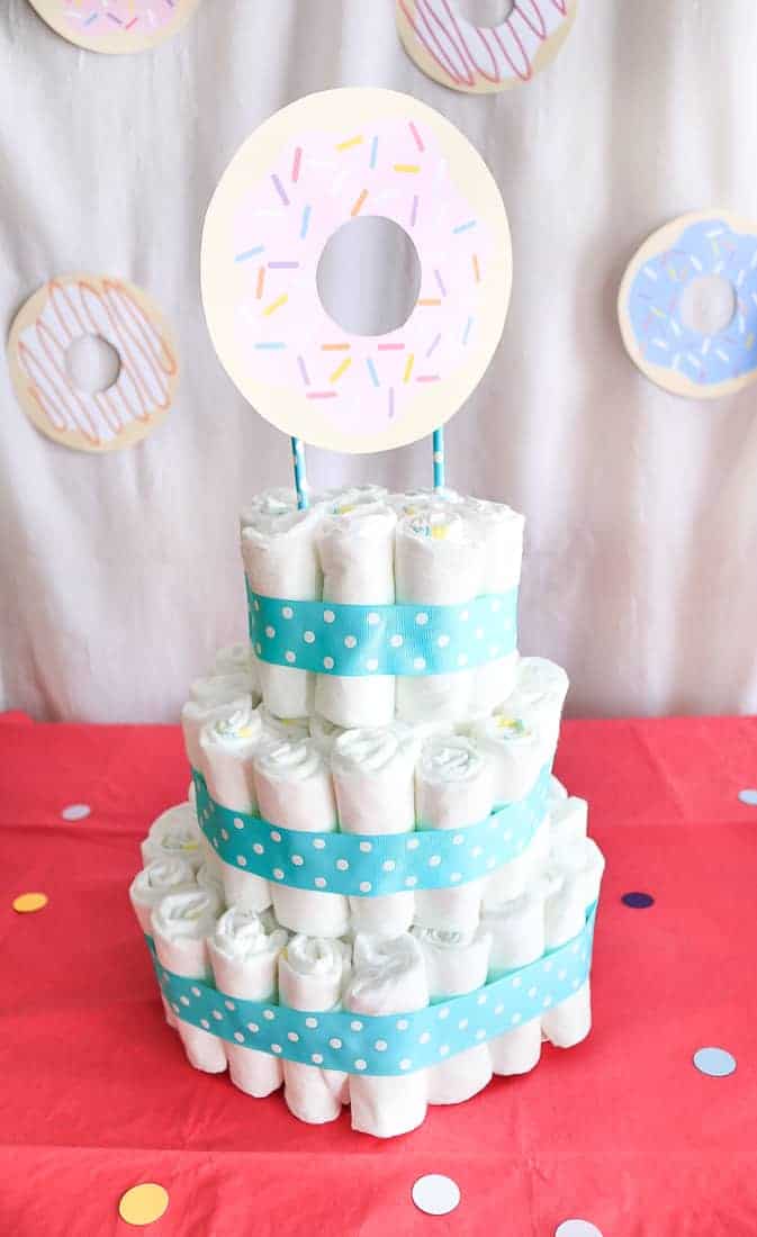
[request] How far does the diaper cake at (369,684) lie from the point of view of this shot, in cm?
[reply] 86.6cm
[request] The pink frosted donut topper at (294,237) nearer to the lens than the surface at (729,138)?
[reply] yes
[request] Q: distance between the teal polka dot ribbon at (391,1029) and the diaper cake at (369,684), in cm?
[reply] 18.5cm
[request] Along the viewing direction, how far away is the teal polka dot ribbon at (391,1029), in cm?
[reply] 87.4cm
[request] Along the viewing direction, how far away is the surface at (393,111), in cm?
[reply] 85.0cm
[request] Give the 3D distance separating the pink frosted donut topper at (294,237) and the surface at (535,1014). I need it in cm.
[reply] 44.6cm
[request] The surface at (409,652) is less than 46cm from camera, true?
[reply] no
